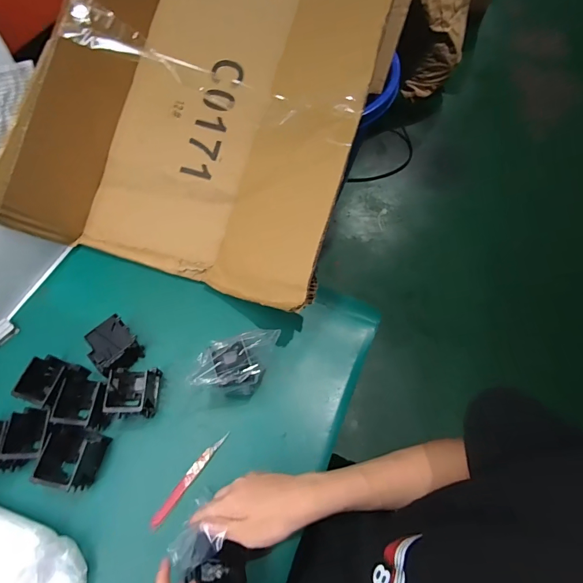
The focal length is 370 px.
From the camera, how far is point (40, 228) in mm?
553

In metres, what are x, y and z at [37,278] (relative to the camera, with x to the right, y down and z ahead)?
(-0.474, -0.025, 0.669)

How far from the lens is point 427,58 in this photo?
1910mm

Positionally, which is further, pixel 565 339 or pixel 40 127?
pixel 565 339

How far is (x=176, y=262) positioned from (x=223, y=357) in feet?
0.775

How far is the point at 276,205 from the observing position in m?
0.645

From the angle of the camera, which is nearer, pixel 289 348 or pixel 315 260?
pixel 315 260

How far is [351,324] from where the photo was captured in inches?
25.85

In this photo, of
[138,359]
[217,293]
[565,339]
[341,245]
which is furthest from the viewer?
[565,339]

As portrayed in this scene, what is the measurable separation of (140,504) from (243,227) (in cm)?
46.1

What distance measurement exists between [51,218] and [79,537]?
0.501 m

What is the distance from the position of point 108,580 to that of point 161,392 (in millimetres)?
238

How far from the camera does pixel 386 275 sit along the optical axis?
4.861ft

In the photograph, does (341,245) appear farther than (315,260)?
Yes

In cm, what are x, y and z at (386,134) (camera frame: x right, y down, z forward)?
(48.1, -80.3, 189.6)

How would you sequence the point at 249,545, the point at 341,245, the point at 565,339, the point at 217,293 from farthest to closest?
the point at 565,339 > the point at 341,245 > the point at 217,293 > the point at 249,545

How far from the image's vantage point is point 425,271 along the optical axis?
1501 mm

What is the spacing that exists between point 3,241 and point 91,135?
0.804 feet

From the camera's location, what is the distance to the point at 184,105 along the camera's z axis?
0.706 metres

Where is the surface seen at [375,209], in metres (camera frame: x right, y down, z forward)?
(0.369, -0.369, 1.671)

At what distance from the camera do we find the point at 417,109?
207.0 cm

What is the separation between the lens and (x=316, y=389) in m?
0.599

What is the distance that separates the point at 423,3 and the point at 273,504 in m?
2.103
